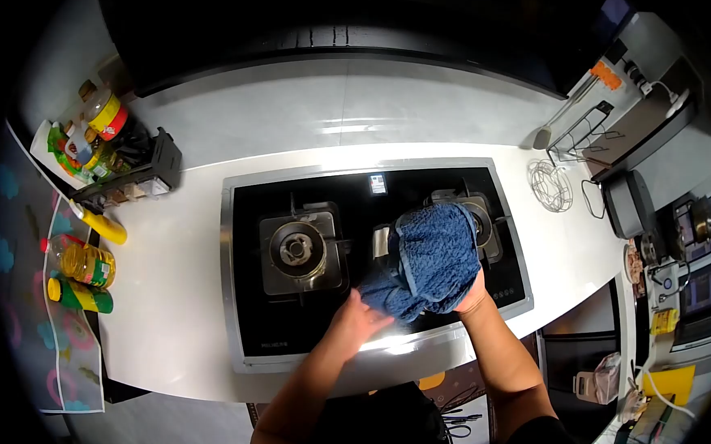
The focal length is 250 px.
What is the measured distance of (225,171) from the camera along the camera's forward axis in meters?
0.601

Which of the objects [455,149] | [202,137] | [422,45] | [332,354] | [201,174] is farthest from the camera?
[455,149]

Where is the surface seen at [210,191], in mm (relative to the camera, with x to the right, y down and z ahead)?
(-384, -81, 578)

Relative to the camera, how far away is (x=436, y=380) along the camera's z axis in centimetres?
105.6

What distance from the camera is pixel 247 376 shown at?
1.442 ft

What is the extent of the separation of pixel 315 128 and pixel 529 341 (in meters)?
1.666

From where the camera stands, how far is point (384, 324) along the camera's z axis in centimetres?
40.2

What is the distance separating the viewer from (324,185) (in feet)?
1.956

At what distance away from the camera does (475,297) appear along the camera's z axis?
1.110 ft

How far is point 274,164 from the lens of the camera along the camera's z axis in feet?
2.036

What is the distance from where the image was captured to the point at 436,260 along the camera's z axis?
27.8 cm

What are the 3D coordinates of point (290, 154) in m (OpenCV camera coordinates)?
(-0.174, -0.179, 0.636)

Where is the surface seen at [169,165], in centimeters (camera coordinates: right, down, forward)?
(-44.2, -13.3, 46.0)

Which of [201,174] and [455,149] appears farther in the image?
[455,149]

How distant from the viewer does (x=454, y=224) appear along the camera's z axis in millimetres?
293

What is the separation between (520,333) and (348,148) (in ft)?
2.319

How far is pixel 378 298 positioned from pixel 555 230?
0.686 metres

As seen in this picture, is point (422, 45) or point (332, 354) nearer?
point (332, 354)

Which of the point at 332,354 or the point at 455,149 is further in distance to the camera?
the point at 455,149

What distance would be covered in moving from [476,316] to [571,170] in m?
0.924

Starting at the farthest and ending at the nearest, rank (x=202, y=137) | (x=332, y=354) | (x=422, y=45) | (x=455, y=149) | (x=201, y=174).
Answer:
1. (x=455, y=149)
2. (x=201, y=174)
3. (x=202, y=137)
4. (x=422, y=45)
5. (x=332, y=354)

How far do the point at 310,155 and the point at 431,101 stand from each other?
0.338m

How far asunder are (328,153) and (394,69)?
0.287 m
